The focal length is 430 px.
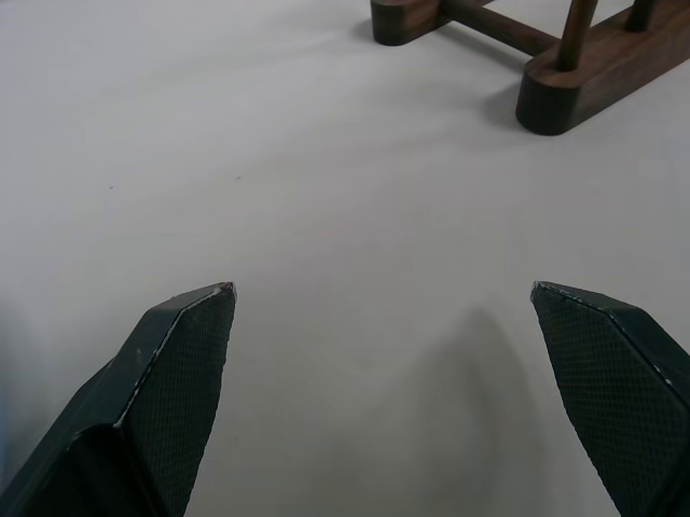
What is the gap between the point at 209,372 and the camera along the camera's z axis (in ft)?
0.27

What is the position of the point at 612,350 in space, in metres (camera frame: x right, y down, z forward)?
(0.045, 0.015, 0.071)

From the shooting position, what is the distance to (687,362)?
0.06m

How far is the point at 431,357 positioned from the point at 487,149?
0.291 feet

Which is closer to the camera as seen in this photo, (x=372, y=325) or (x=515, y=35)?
(x=372, y=325)

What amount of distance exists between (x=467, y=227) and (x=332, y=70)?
119 millimetres

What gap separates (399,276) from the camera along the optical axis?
128 mm

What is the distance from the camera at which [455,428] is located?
0.10 m

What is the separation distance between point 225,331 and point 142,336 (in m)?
0.03

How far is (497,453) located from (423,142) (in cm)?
11.5

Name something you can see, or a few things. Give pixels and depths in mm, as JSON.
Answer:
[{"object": "rack", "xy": [583, 77], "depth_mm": 153}]

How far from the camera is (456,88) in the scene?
186 millimetres

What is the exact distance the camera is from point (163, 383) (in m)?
0.07

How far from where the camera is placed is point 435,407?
10.4 centimetres

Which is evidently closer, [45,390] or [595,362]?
[595,362]

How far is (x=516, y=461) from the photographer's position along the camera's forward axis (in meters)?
0.09

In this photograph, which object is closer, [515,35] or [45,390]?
[45,390]

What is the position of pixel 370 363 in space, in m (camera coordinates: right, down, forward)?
(0.007, 0.027, 0.112)
